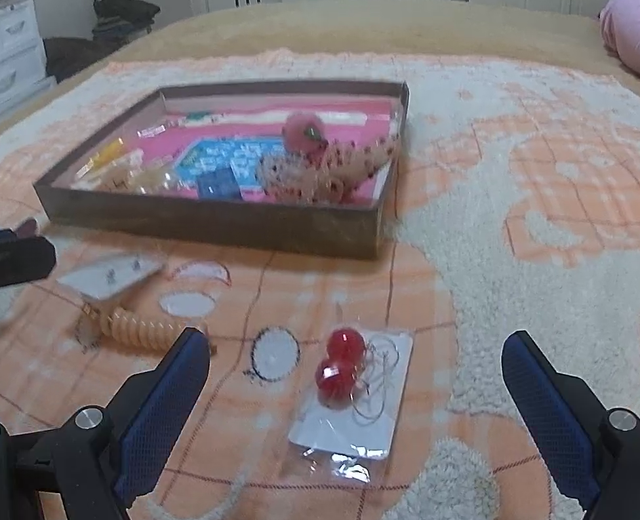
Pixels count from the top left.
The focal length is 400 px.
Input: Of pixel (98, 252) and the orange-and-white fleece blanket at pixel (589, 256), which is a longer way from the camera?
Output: pixel (98, 252)
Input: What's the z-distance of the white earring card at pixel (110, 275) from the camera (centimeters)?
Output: roughly 20.7 cm
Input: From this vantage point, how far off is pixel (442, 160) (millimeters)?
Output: roughly 314 mm
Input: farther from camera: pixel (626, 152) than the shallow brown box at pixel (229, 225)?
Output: yes
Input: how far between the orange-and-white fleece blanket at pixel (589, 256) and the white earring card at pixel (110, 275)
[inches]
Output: roughly 11.4 in
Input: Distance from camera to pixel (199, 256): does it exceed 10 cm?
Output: yes
